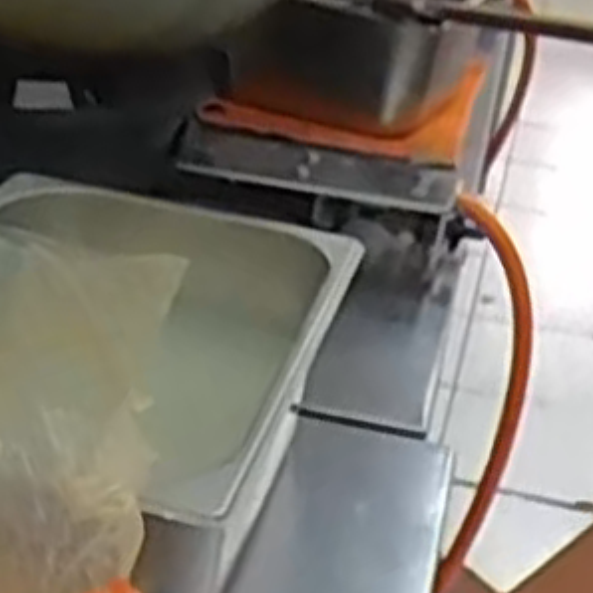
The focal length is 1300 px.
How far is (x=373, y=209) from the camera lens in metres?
1.169

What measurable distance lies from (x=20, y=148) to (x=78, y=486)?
715 millimetres

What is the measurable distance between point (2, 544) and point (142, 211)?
1.528 feet

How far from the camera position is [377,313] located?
1.111 m

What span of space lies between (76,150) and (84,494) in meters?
0.700

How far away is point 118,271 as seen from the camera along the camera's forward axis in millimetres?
533

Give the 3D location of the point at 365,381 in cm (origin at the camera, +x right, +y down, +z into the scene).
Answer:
(5.7, 7.0, 108.2)

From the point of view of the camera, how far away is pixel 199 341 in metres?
0.968

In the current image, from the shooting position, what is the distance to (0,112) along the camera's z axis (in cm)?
114.4

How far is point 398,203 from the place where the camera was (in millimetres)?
1165

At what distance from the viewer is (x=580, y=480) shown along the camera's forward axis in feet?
8.126

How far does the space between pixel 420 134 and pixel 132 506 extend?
1005mm

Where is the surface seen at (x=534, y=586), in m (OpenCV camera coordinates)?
(0.072, 0.088, 0.397)

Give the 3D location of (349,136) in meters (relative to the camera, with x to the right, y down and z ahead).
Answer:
(0.057, -0.175, 1.430)

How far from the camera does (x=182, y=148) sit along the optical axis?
3.893 ft

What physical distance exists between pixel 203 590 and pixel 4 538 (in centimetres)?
26.2

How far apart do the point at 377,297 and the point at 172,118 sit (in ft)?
0.810

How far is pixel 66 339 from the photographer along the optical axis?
20.80 inches
